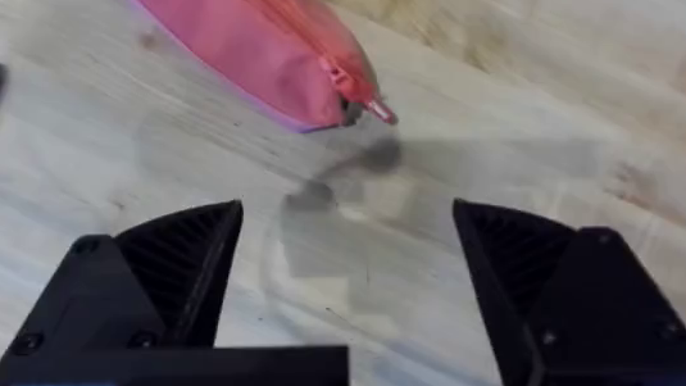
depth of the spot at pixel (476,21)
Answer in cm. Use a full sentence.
Measured from the camera, the spot at pixel (476,21) is 34.9 cm away.
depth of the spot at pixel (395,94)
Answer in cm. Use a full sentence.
The spot at pixel (395,94) appears at a camera distance of 35.5 cm.
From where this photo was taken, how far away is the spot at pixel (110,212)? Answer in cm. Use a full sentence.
The picture puts the spot at pixel (110,212) at a depth of 37.1 cm.
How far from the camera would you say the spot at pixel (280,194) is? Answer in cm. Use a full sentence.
Looking through the camera, the spot at pixel (280,194) is about 36.4 cm away.
